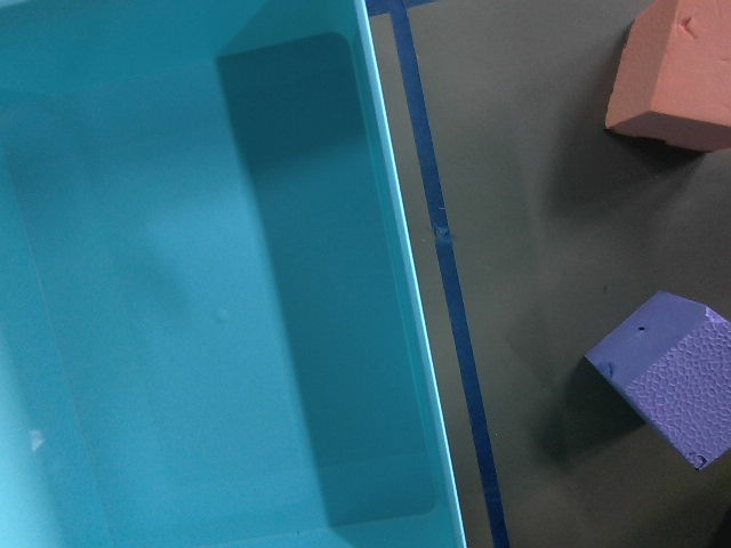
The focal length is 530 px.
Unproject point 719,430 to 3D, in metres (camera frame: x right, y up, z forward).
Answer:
(0.181, -0.079, 0.271)

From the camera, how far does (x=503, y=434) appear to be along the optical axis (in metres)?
0.332

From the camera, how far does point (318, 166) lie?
0.314m

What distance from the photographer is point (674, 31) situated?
263 millimetres

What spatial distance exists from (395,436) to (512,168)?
17.9cm

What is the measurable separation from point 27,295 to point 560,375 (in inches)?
12.97

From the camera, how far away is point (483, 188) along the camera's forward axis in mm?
313

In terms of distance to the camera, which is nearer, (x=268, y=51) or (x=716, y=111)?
(x=716, y=111)

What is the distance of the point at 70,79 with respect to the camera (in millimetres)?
301

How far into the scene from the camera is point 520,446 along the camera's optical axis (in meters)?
0.333

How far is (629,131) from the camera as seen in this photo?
11.77 inches

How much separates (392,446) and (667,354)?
0.167 metres

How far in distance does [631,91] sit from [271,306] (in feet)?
0.777

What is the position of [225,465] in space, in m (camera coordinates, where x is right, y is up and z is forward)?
(-0.091, -0.121, 0.343)

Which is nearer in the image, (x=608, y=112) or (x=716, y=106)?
(x=716, y=106)

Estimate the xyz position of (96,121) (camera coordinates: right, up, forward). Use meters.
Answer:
(-0.161, 0.093, 0.317)

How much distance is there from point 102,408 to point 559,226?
0.307 m

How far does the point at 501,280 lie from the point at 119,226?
0.235 m

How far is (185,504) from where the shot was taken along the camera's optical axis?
0.348 metres

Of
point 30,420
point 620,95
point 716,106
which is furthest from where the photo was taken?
point 30,420

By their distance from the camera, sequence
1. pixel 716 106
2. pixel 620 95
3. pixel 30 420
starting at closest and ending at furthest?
1. pixel 716 106
2. pixel 620 95
3. pixel 30 420

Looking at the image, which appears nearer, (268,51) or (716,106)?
(716,106)

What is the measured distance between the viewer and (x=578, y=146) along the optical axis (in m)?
0.307
